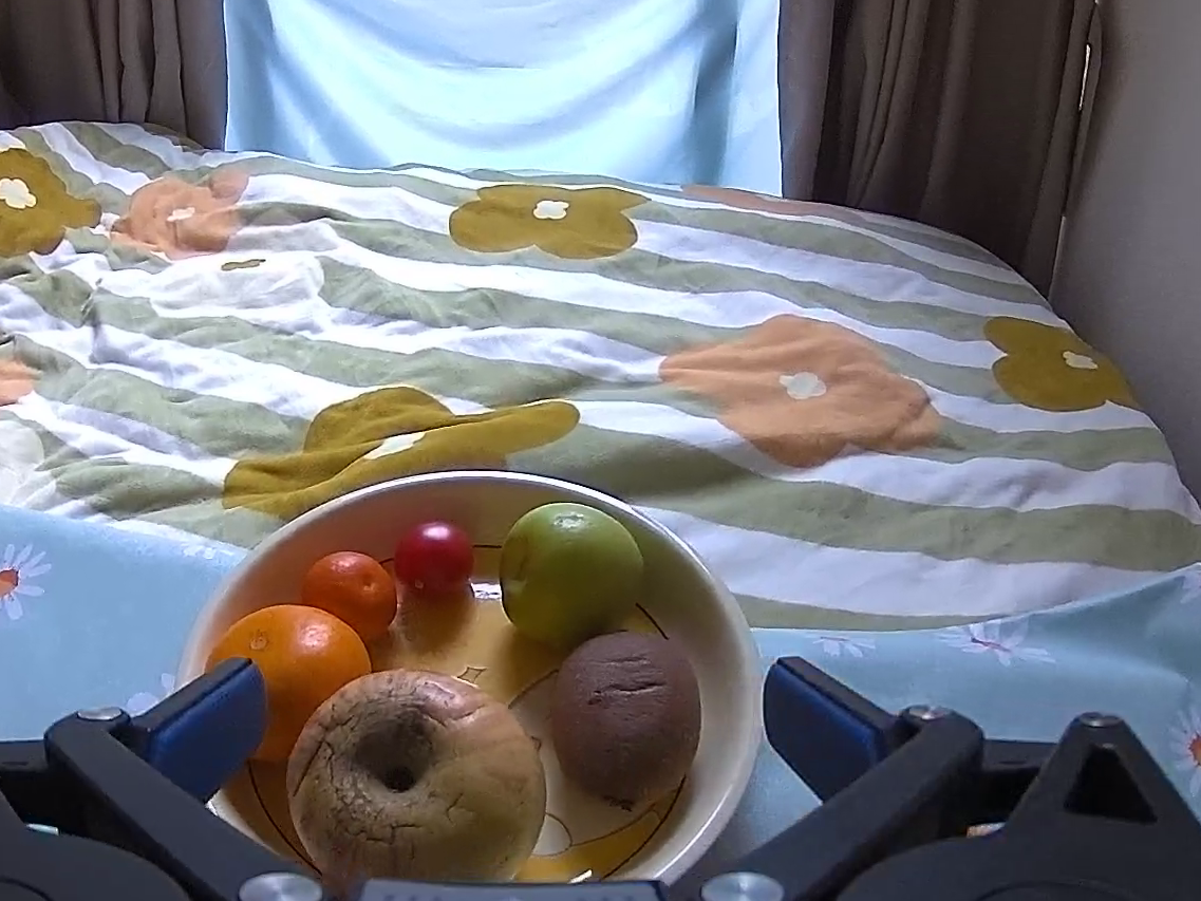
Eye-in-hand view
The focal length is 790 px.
Question: Estimate the red tomato's real width, not how big it looks in the image. Use cm. Tell me briefly.
Answer: The real width of the red tomato is roughly 3.1cm.

Question: how far is it the red tomato at (432,557) to the striped flowered quilt at (104,323)
Use cm. Use a full sentence.
Answer: The segment joining the red tomato at (432,557) and the striped flowered quilt at (104,323) has a length of 79.7cm.

Question: Need depth of the striped flowered quilt from the camera. Use cm. Use a full sentence.
Answer: Looking through the camera, the striped flowered quilt is about 89.7cm away.

Question: what is distance of the blue cloth at (520,18) to the camera
Use cm. Use a full sentence.
Answer: The z-distance from the camera to the blue cloth at (520,18) is 130.1cm.

